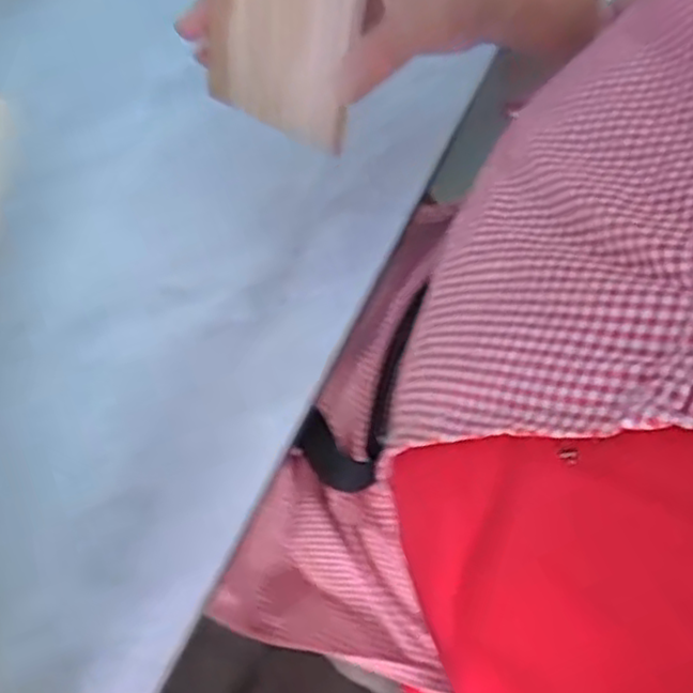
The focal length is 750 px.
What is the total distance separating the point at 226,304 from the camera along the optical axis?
18.61 inches

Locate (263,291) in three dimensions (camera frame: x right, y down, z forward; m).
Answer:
(-0.053, -0.035, 0.475)

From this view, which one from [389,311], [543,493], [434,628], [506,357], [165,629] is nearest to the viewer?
[543,493]

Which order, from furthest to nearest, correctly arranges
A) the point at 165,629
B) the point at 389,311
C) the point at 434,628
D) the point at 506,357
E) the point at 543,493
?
the point at 389,311 → the point at 165,629 → the point at 506,357 → the point at 434,628 → the point at 543,493

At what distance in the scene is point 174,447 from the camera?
45.1 centimetres

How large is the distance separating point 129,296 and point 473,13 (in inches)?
10.28

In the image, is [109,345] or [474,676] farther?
[109,345]

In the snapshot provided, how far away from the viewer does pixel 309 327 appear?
0.47 m

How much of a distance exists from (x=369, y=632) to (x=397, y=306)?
0.20m

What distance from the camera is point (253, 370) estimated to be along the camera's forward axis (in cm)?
46.2

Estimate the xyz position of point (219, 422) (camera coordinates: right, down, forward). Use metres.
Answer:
(-0.077, 0.046, 0.453)

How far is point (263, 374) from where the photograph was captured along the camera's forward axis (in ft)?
1.52

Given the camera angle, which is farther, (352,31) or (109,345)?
(109,345)

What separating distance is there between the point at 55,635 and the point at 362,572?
0.18 meters

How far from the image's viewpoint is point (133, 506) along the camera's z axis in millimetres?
444

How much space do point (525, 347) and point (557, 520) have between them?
0.13 meters

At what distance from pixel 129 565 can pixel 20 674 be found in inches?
3.18

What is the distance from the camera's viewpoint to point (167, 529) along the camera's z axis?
443 mm

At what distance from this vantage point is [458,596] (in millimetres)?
220

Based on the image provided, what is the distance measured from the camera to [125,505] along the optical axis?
1.454 ft

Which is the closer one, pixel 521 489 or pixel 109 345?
pixel 521 489

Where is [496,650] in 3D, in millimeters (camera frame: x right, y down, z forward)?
(39, 80, 206)

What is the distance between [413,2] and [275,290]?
0.629 feet
